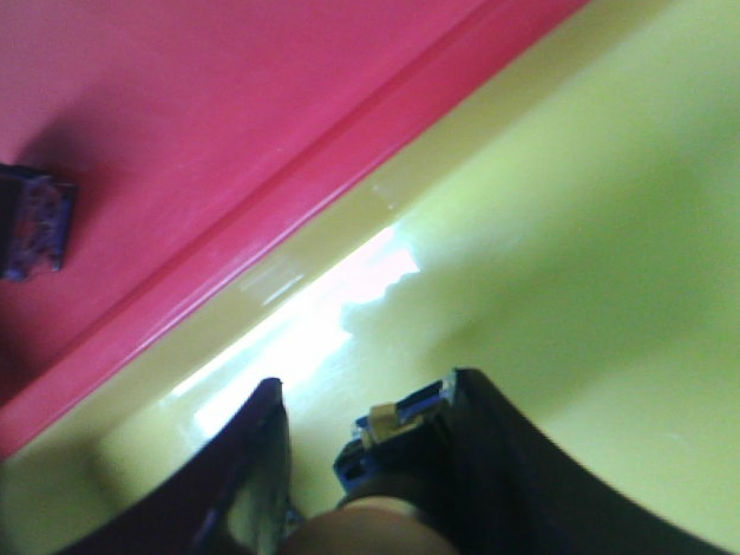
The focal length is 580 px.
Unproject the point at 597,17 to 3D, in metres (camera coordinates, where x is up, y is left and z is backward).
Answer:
(0.075, -0.065, -0.165)

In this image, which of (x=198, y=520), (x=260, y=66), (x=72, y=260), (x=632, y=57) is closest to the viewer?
(x=198, y=520)

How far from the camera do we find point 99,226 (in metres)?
0.206

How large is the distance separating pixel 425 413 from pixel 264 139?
108mm

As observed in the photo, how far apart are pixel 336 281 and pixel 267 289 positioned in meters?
0.024

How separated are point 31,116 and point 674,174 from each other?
0.215 metres

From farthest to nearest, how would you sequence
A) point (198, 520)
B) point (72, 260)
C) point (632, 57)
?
point (72, 260), point (632, 57), point (198, 520)

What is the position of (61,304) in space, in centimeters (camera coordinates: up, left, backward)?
(-0.9, 11.1, -21.1)

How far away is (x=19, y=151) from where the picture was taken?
210 millimetres

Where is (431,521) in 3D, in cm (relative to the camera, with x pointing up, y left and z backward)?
(-4.2, -1.1, -10.2)

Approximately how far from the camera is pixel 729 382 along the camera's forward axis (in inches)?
6.71

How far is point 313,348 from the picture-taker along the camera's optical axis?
0.195 m

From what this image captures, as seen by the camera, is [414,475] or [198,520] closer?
[198,520]

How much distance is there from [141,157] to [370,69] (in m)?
0.085

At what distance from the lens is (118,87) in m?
0.200

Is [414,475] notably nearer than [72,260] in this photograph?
Yes

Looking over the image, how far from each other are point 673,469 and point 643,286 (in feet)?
0.184

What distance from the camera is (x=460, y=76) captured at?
158 mm

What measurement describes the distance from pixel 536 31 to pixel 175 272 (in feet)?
0.406

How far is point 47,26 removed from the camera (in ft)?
0.667

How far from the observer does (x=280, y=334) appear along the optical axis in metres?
0.196

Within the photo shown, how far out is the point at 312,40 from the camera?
0.184 metres

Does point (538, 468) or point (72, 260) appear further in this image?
point (72, 260)
